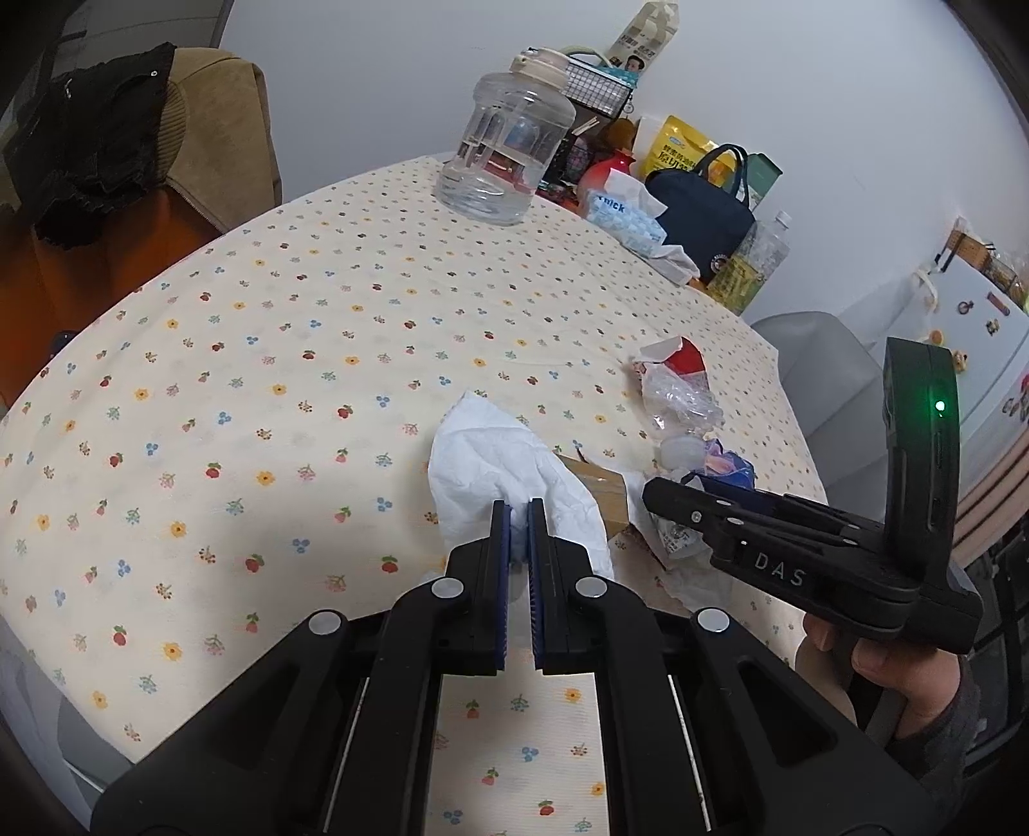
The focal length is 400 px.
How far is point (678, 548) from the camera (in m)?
0.19
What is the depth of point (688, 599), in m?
0.19
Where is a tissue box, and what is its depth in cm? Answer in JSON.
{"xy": [602, 483], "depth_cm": 18.7}
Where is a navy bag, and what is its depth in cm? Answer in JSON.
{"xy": [705, 218], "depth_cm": 62.0}
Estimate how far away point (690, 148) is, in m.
0.67
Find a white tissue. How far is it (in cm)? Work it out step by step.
Pixel: (483, 456)
Endpoints: (428, 467), (589, 493)
Apparent size = sqrt((589 - 428)**2 + (493 - 467)**2) = 163 px
Real size ~ 5.5 cm
Depth = focal length * real size / apparent size = 400 * 5.5 / 163 = 13.5 cm
